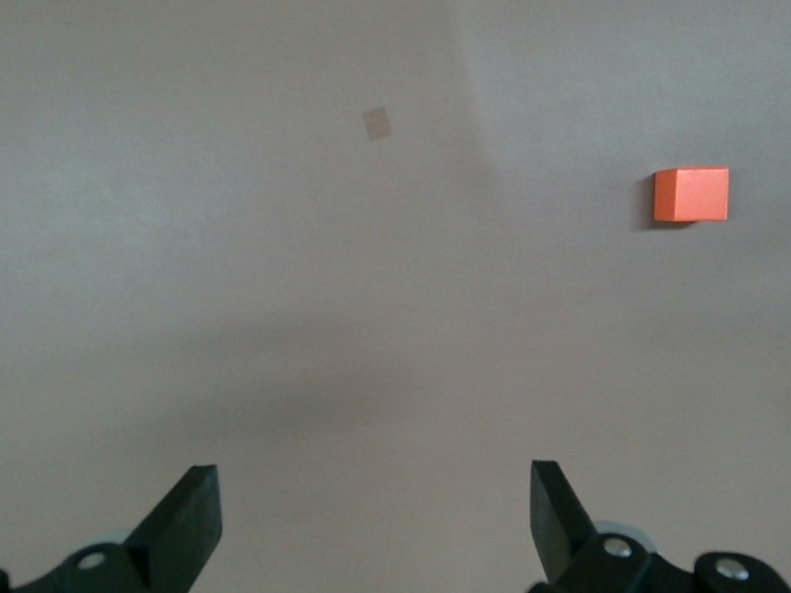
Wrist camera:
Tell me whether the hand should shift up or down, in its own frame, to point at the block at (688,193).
up
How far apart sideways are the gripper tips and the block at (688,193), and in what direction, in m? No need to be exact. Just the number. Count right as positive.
0.27
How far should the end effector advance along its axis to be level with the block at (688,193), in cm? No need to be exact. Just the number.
33
